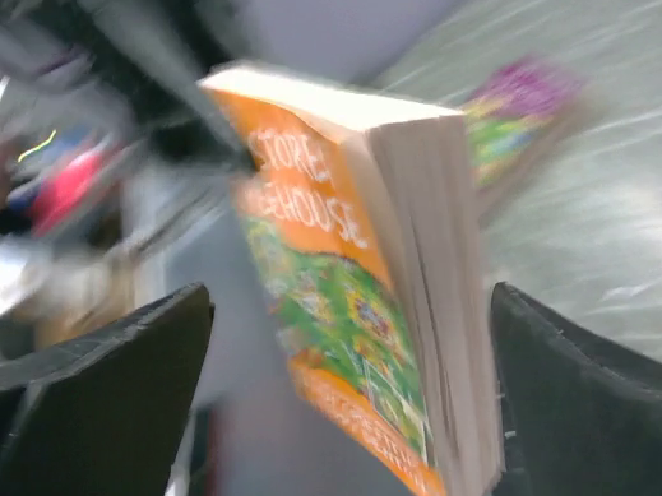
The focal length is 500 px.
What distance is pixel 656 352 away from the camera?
1.379 ft

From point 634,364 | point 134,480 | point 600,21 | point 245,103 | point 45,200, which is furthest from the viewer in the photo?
point 45,200

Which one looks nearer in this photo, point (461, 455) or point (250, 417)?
point (461, 455)

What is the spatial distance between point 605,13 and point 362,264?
1.949ft

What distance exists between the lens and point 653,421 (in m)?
0.061

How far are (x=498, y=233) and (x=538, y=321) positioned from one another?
480 mm

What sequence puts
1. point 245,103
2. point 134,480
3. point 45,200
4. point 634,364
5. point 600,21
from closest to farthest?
point 634,364, point 134,480, point 245,103, point 600,21, point 45,200

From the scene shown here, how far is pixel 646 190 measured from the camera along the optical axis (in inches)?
18.59

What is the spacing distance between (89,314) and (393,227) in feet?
8.966

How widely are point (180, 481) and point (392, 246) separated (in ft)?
2.420

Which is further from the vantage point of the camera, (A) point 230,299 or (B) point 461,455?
(A) point 230,299

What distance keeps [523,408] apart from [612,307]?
404 millimetres

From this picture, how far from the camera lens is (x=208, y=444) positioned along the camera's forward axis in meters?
0.745

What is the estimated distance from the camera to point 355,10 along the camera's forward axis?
29.30 inches

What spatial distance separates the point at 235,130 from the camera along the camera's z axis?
0.203 metres

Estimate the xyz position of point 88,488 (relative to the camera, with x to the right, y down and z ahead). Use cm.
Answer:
(-4.2, 4.2, 9.1)

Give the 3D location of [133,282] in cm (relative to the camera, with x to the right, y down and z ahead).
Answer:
(-40.7, 7.1, 106.6)

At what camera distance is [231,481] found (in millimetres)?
690

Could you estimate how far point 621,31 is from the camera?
1.801 ft

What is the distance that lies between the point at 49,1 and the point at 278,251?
197mm

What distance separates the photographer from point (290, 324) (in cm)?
26.1

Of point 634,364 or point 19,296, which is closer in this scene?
point 634,364

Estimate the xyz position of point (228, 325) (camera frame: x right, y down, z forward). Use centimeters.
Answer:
(-16.1, 12.3, 81.3)
